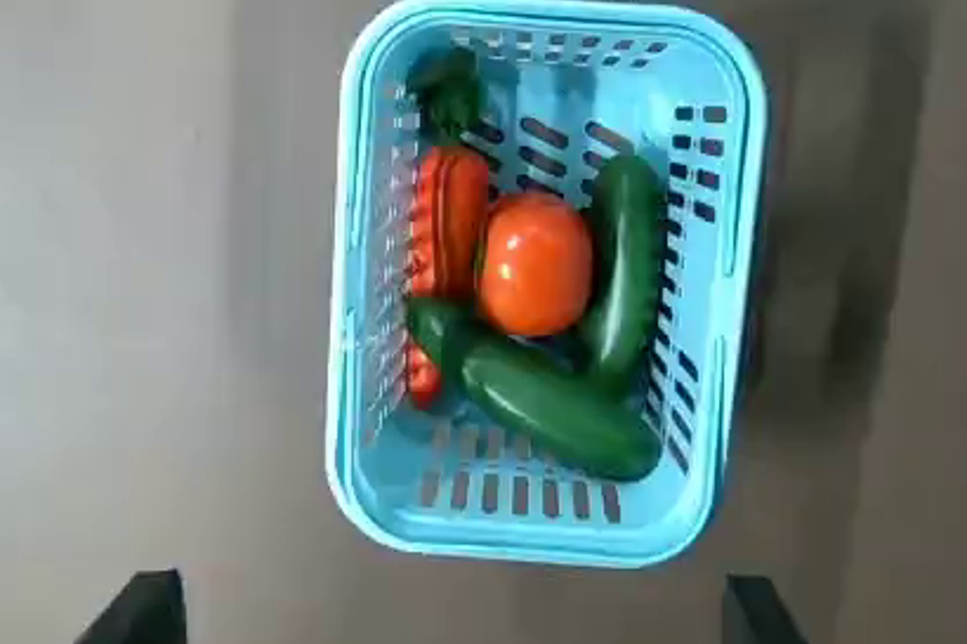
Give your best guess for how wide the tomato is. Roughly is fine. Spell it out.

Six centimetres.

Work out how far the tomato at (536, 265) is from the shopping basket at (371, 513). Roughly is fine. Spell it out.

Sixteen centimetres.

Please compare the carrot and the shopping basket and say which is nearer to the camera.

The shopping basket.

